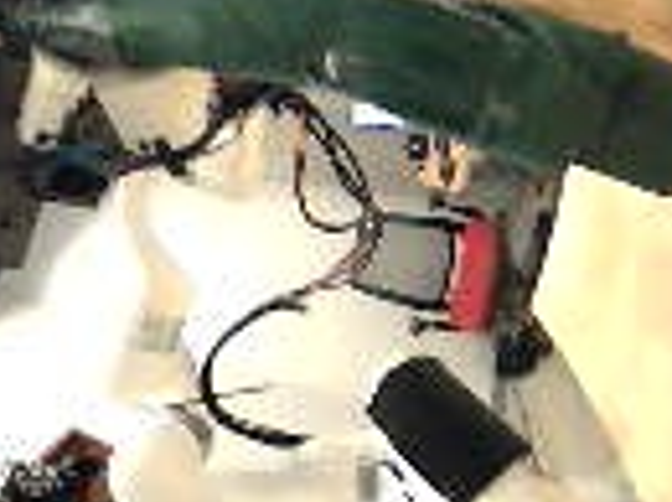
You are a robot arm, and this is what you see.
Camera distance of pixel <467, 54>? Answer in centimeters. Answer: about 10 cm
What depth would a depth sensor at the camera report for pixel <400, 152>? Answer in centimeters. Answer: about 252 cm
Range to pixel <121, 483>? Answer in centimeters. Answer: about 34 cm
